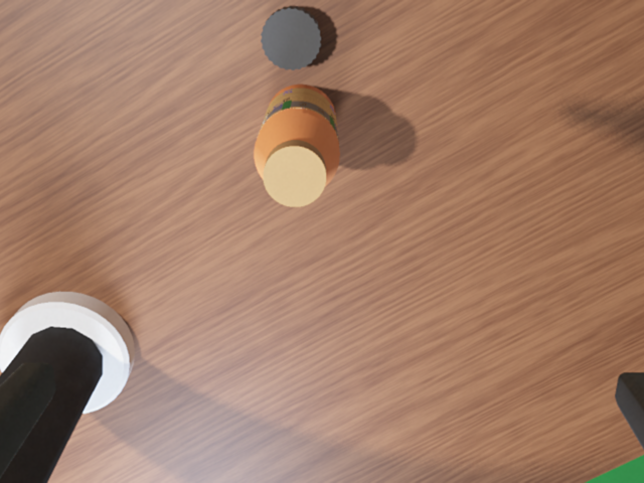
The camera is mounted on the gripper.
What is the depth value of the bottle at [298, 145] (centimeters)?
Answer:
33.9 centimetres
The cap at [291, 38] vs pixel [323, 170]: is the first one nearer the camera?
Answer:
No
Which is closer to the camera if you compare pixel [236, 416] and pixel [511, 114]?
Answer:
Pixel [511, 114]
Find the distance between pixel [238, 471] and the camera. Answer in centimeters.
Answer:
56.9 centimetres
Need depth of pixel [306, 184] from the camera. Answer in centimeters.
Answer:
34.4 centimetres
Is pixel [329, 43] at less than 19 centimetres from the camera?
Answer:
No
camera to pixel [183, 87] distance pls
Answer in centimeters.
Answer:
46.0 centimetres
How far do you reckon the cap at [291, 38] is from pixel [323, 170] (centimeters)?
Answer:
12.1 centimetres
